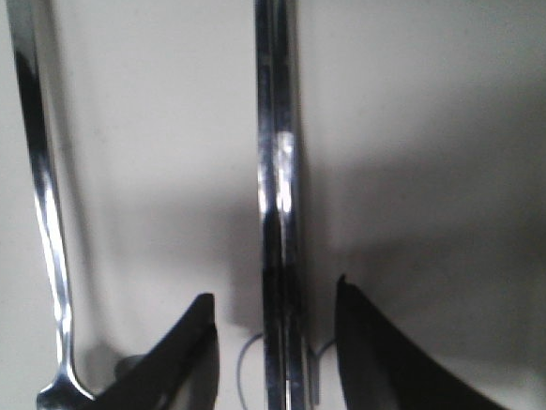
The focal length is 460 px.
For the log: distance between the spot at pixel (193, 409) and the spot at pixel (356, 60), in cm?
That's roughly 8.3 centimetres.

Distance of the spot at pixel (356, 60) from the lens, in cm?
Roughly 11.0 centimetres from the viewpoint.

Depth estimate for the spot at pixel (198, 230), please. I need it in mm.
I'd say 132 millimetres.

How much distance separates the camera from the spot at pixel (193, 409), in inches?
Around 3.3 inches.

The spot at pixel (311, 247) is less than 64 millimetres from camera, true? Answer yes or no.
no

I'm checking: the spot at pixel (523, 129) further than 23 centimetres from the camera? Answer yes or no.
no

